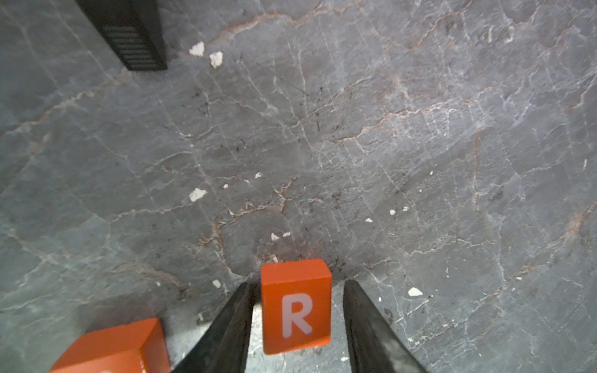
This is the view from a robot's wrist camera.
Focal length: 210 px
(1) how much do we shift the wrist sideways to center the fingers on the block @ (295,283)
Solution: left: 0.001 metres
